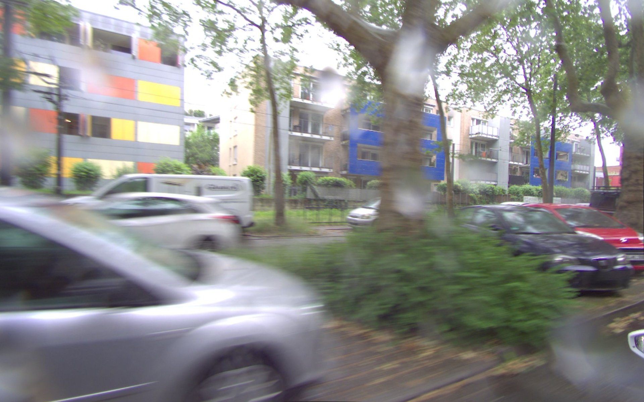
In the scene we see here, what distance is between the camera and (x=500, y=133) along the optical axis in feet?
139

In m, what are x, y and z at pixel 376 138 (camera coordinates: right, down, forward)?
(5.09, -6.12, 32.19)

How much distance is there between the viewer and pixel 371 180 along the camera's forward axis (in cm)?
3419

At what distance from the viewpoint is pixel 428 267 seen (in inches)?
156

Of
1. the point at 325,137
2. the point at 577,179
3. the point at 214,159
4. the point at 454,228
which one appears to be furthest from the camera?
the point at 577,179

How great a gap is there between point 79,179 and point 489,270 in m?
22.6

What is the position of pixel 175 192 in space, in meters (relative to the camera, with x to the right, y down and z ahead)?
(-4.38, -0.30, 9.70)

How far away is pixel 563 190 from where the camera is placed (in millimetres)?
45255

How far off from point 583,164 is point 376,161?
42.3 metres

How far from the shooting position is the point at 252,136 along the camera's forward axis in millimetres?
27712

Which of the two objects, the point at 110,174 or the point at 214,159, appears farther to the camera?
the point at 214,159

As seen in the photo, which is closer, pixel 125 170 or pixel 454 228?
pixel 454 228

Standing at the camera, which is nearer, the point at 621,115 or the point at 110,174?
the point at 621,115

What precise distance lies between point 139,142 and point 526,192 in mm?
41545

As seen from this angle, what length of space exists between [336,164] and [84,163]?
1980 centimetres

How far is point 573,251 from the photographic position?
531 cm

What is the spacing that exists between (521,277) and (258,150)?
25.8m

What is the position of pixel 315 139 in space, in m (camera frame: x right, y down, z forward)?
(-0.83, -5.40, 28.89)

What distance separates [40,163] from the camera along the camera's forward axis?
18212 mm

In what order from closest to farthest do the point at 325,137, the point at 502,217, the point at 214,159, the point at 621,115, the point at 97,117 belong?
the point at 502,217 < the point at 621,115 < the point at 97,117 < the point at 325,137 < the point at 214,159

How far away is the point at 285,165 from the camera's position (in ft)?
89.6

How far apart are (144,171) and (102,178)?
8.29 feet

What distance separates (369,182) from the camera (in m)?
29.8
